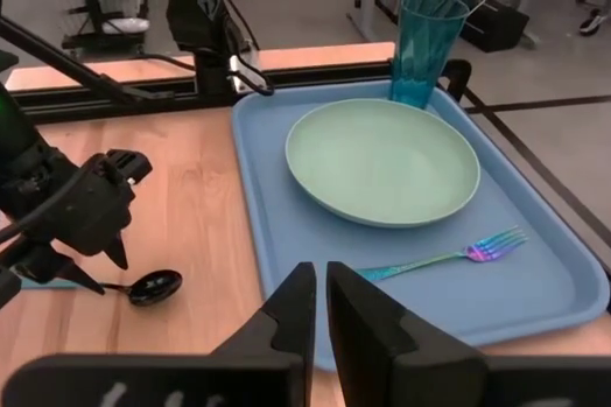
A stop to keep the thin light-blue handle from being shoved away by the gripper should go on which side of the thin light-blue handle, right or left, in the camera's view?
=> right
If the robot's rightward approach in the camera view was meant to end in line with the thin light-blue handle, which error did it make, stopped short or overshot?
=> stopped short
